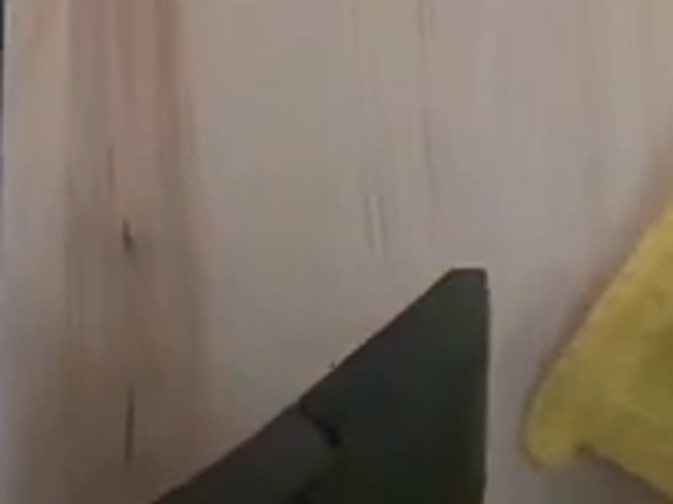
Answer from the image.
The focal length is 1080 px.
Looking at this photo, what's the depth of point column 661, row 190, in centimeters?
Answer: Around 10.4 cm.
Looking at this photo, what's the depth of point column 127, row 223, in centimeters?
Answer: Around 11.1 cm.
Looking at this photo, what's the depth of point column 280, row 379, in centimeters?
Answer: Around 10.7 cm.
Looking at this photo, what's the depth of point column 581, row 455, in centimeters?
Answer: Around 10.1 cm.
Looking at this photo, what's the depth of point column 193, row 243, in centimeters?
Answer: Around 11.0 cm.
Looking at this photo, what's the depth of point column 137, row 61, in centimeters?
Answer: Around 11.3 cm.
